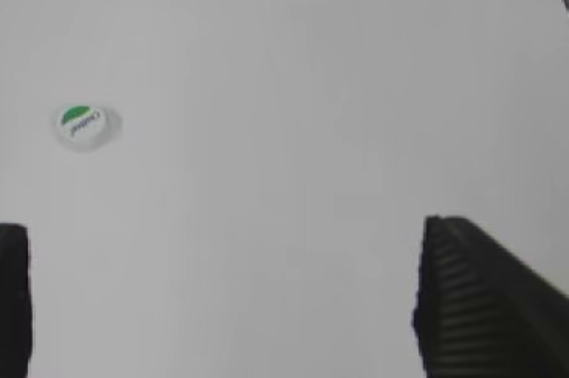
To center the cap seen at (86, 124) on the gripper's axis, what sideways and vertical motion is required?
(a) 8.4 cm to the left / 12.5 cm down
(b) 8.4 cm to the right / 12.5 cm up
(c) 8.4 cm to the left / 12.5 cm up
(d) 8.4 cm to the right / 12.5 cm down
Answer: a
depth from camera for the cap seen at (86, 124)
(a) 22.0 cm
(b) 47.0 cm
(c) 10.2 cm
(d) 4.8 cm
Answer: b
